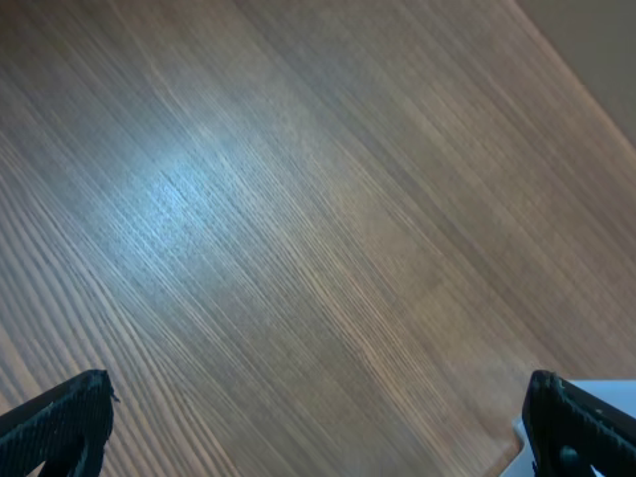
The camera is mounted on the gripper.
Question: Give the depth of point <12, 48> relative to the camera. Roughly is fine.
Answer: 34 centimetres

Question: Give the depth of point <233, 72> relative to the camera. Roughly is fine.
Answer: 38 centimetres

Question: Give the depth of point <619, 69> relative to the camera. Roughly is fine.
Answer: 44 centimetres

Question: Give the depth of point <200, 32> relative to the camera. Roughly is fine.
Answer: 38 centimetres

Question: Give the depth of point <12, 207> relative to the camera. Roughly is fine.
Answer: 32 centimetres

